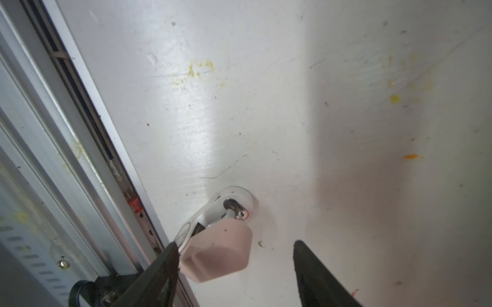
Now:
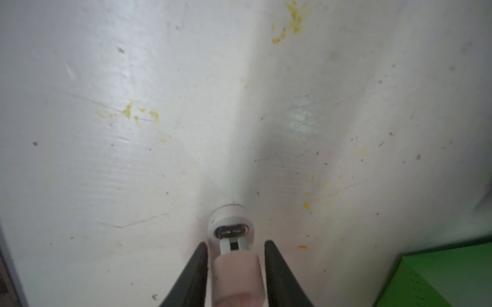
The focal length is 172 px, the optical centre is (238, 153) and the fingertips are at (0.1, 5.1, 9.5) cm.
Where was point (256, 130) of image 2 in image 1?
[300, 34]
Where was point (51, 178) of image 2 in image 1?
[162, 149]
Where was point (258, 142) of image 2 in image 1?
[307, 45]
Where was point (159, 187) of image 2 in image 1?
[232, 130]
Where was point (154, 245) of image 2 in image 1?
[244, 189]
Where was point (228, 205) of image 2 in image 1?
[298, 128]
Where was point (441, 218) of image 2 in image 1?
out of view
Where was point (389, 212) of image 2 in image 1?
out of view
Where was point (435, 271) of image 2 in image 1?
out of view
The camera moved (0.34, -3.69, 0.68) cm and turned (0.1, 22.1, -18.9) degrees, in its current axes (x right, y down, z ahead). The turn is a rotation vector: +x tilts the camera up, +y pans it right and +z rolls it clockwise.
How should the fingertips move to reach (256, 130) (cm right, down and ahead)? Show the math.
In image 1: (300, 34)
Lens distortion: small, but non-square pixels can throw off triangulation
Depth by eye ≈ 8.7 cm
Right of the camera ≈ 0.9 cm
Down from the camera ≈ -1.0 cm
From the fingertips = (right, down, depth) - fingertips = (0.9, -1.0, 8.7) - (0.1, 5.1, 9.5) = (0.8, -6.1, -0.8) cm
Between the fingers? no
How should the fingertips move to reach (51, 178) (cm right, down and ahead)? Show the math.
In image 1: (162, 149)
Lens distortion: small
Without the rotation = (162, 149) rotated by (-0.1, -22.1, 18.9) degrees = (70, 103)
Parallax in y = 103 - 178 = -75 px
Pixels from centre = 103 - 153 = -50 px
Depth = (focal length · move down - pixels from centre · move ahead) / parallax = (172 · (-3.69) - (-50) · 0.68) / (-75) = (-634.68 - (-34)) / (-75) = -600.68 / (-75) = 8.0 cm
Right of the camera = (x - centre x) · depth / focal length = (51 - 238) · 8.0 / 172 = -8.7 cm
Down from the camera = (y - centre y) · depth / focal length = (178 - 153) · 8.0 / 172 = 1.2 cm
From the fingertips = (right, down, depth) - fingertips = (-8.7, 1.2, 8.0) - (0.1, 5.1, 9.5) = (-8.8, -3.9, -1.5) cm
Between the fingers? no
